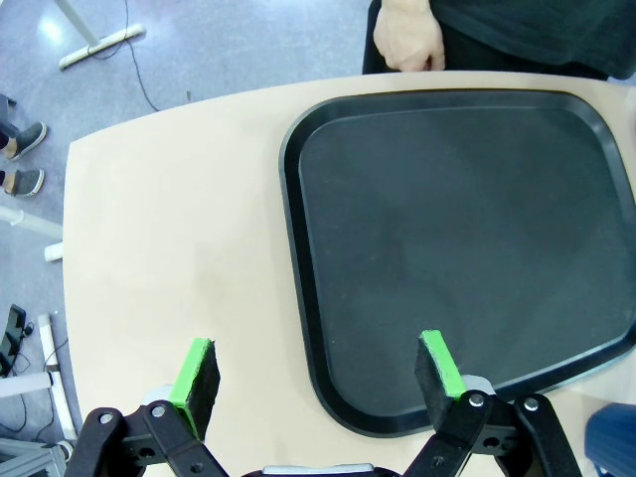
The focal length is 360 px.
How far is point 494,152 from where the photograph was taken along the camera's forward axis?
0.280m

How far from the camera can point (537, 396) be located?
0.094 m

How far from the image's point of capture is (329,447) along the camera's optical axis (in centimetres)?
24.5

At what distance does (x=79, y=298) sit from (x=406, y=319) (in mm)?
275

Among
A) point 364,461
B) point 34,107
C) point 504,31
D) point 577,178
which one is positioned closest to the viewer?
point 364,461

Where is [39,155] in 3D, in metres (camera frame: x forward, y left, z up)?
(1.274, 1.289, 0.412)

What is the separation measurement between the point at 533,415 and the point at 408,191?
21.0 centimetres

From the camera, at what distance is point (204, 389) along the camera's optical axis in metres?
0.112

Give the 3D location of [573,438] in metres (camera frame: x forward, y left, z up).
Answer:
(0.237, -0.239, -0.181)

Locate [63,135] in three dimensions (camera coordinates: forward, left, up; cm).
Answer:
(128.4, 114.8, 49.1)

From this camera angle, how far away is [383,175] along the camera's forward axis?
0.907 ft

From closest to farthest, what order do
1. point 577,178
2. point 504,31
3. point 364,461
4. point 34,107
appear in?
point 364,461, point 577,178, point 504,31, point 34,107

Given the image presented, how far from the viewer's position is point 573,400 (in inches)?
9.62

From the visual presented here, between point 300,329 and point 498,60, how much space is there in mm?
389

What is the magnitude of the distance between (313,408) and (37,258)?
1.502 m

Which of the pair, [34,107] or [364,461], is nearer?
[364,461]

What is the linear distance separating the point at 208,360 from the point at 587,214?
33.6 centimetres

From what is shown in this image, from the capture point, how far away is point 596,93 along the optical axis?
29.7cm

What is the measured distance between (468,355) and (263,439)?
0.170m

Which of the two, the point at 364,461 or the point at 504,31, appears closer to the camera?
the point at 364,461

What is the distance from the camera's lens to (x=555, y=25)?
29.0 cm

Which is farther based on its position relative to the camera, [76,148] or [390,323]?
[76,148]

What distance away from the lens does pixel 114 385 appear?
0.829ft
